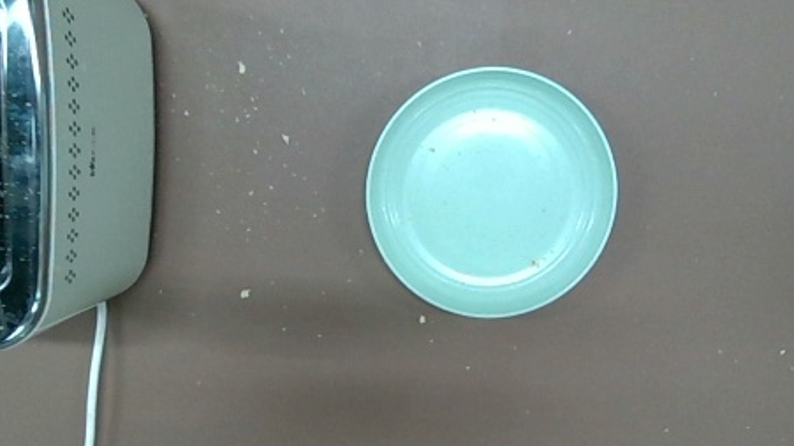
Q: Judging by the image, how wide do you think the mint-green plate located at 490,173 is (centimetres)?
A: 19.9 centimetres.
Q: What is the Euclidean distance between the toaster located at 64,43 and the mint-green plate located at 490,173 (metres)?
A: 0.317 metres.
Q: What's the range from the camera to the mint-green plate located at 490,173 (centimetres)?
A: 55.8 centimetres.
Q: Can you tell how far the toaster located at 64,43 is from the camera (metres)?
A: 0.398 metres.
